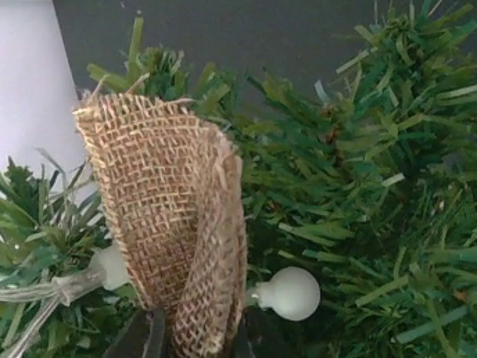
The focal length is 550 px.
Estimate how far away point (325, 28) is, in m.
0.43
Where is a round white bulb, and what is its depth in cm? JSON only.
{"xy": [291, 293], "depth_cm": 15.7}
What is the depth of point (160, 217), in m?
0.11
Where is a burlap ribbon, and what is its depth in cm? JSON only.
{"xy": [165, 165], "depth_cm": 10.7}
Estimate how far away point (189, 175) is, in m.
0.11
